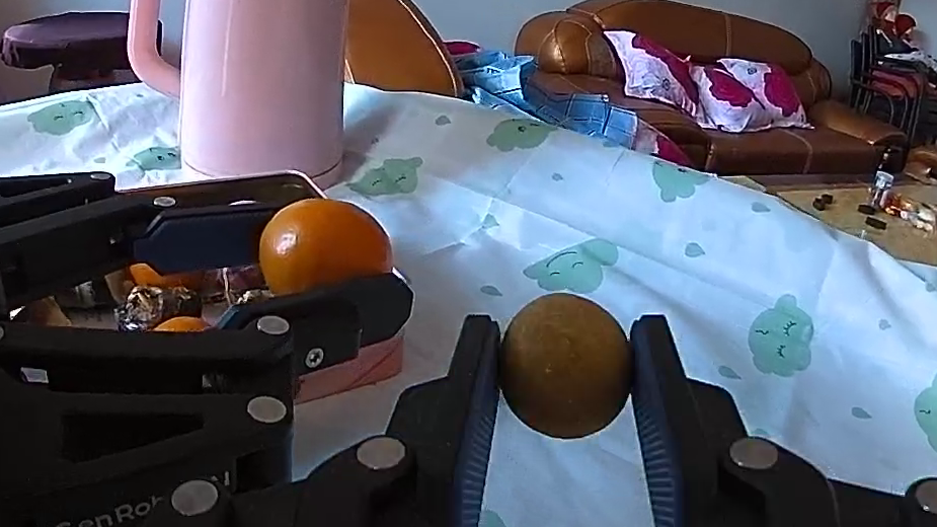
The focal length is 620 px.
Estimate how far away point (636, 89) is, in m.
2.477
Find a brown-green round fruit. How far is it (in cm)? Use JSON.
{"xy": [568, 376], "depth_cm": 10.7}
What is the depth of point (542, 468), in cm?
24.3
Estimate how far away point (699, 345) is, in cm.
34.5
